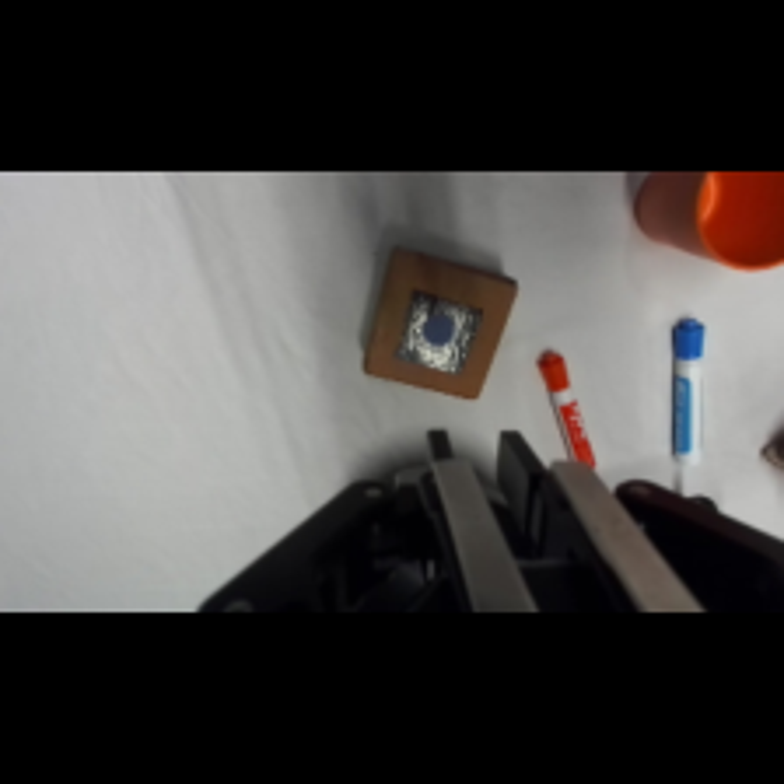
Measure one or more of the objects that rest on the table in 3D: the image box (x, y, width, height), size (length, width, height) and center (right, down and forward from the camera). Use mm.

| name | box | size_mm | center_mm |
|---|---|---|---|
| blue marker | [676, 318, 28, 148] | [119, 20, 16] | [239, 0, 343] |

